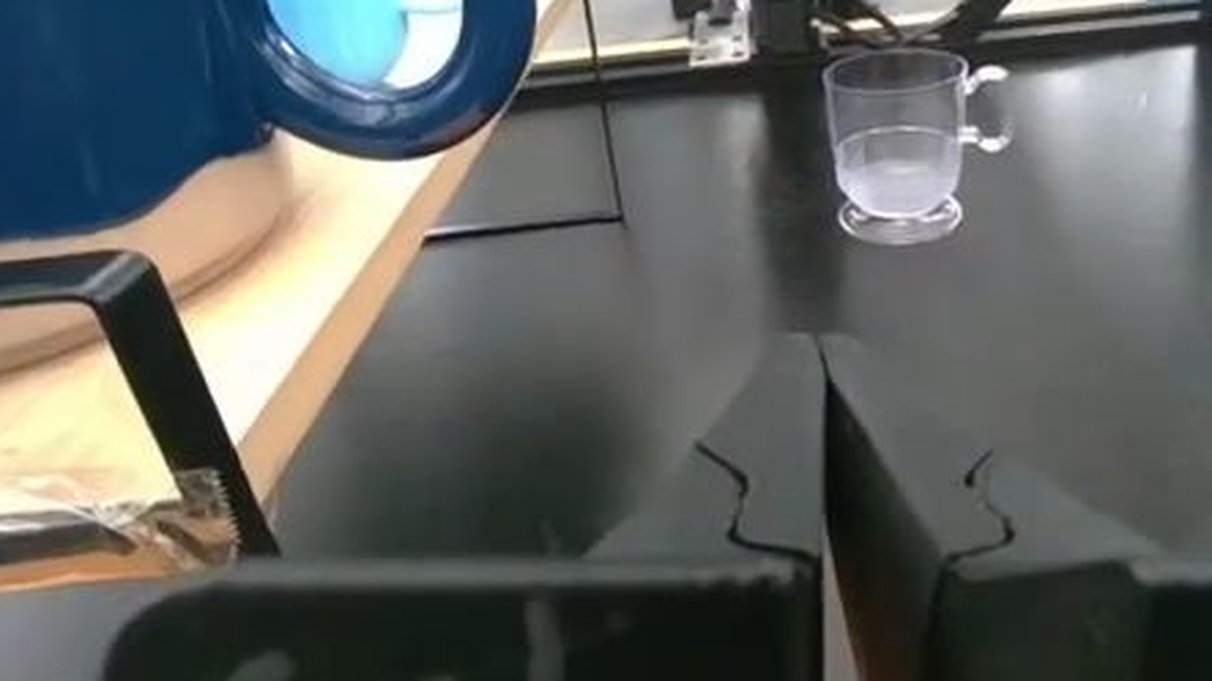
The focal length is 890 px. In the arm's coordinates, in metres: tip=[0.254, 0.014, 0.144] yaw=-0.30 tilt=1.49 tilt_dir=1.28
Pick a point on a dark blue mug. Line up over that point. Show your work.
Dark blue mug: pixel (160, 1)
Spot straight below the gripper: below the picture
Offset right in the picture ≈ -0.105 m
Offset up in the picture ≈ 0.062 m
Picture right, in the arm's axes = (cos(yaw), sin(yaw)) = (cos(-0.30), sin(-0.30)) = (0.955, -0.296)
Picture up, in the arm's axes = (-sin(yaw), cos(yaw)) = (0.296, 0.955)
Move = offset right × picture right + offset up × picture up = -0.105 × (0.955, -0.296) + 0.062 × (0.296, 0.955) = (-0.082, 0.090) m
Target = tip + move = (0.254, 0.014) + (-0.082, 0.090) = (0.172, 0.104) m
Length of the move = √((-0.082)² + 0.090²) = 0.122 m
Lined up before moving (within 0.02 m)? 0.122 ≥ 0.02, so no
